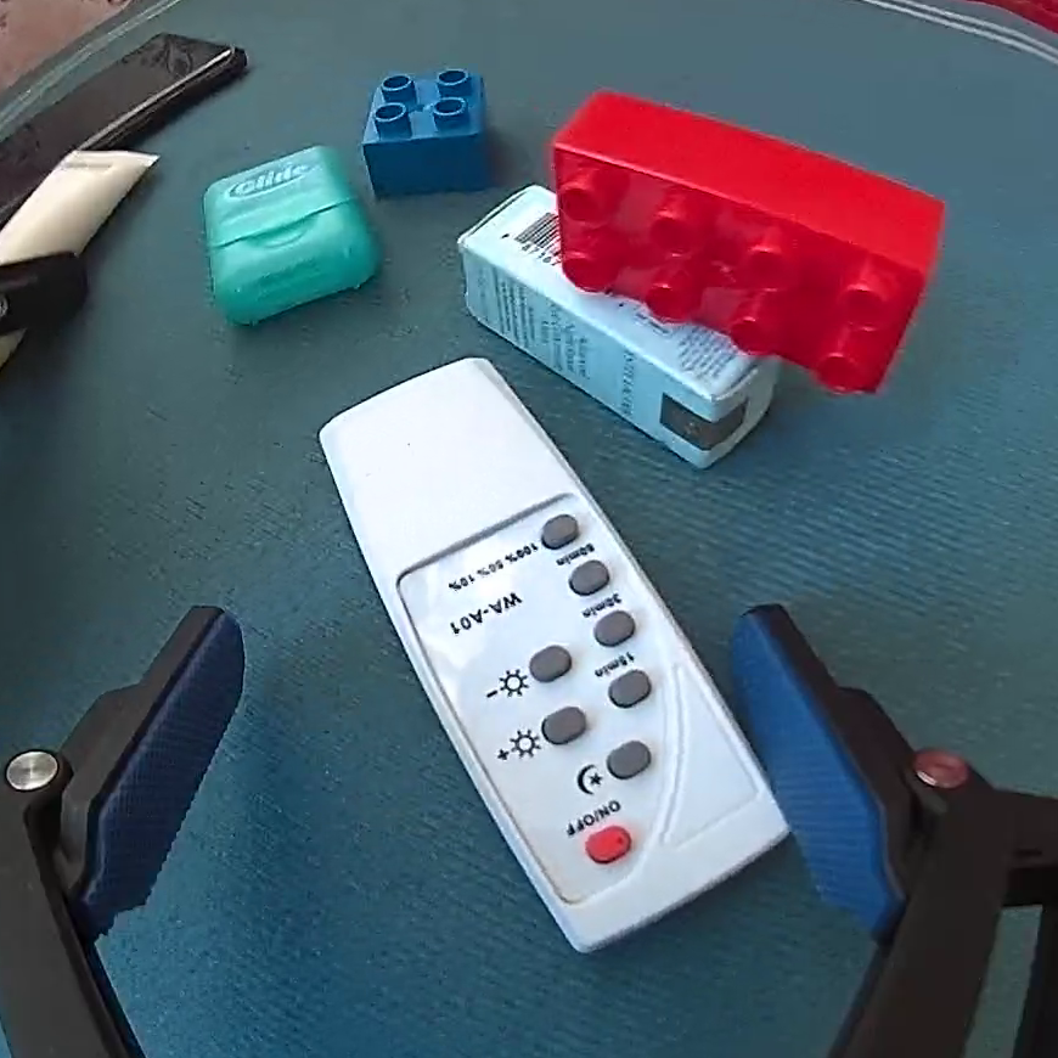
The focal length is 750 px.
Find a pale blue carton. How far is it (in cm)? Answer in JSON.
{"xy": [620, 342], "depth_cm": 13.2}
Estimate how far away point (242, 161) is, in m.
0.226
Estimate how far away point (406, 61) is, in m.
0.259
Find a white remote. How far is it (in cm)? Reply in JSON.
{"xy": [547, 646], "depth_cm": 11.1}
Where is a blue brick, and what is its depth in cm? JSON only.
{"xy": [428, 131], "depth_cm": 19.1}
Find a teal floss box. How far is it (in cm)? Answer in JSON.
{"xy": [288, 235], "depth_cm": 17.3}
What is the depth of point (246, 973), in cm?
9.1
